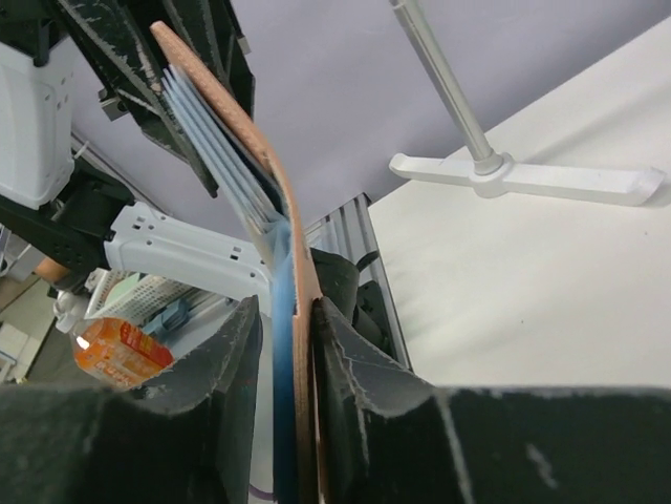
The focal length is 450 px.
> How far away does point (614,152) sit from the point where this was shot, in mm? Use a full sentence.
The camera is separated from point (614,152) by 525 mm.
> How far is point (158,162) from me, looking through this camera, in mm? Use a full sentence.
From the viewpoint of this photo, point (158,162) is 702 mm away.
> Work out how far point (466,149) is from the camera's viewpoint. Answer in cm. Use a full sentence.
Point (466,149) appears at a camera distance of 68.7 cm.
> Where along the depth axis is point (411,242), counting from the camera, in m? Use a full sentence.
The camera is separated from point (411,242) by 0.632 m.
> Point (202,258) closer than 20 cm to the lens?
No
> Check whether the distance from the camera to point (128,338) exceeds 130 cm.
No
